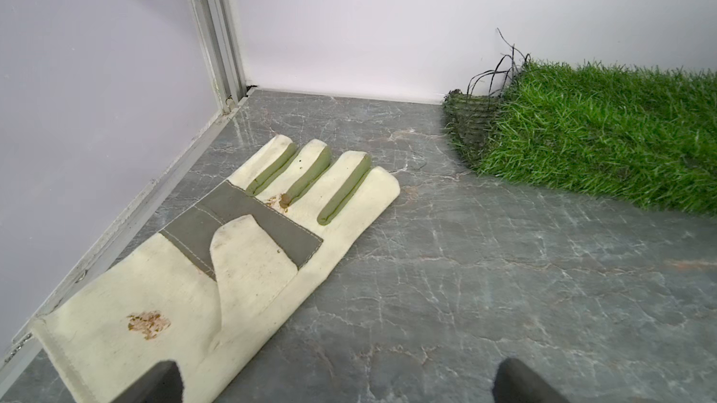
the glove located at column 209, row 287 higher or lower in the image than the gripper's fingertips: higher
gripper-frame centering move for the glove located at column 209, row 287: 8.4 centimeters to the left; 6.6 centimeters down
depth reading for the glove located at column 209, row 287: 22.5 centimeters
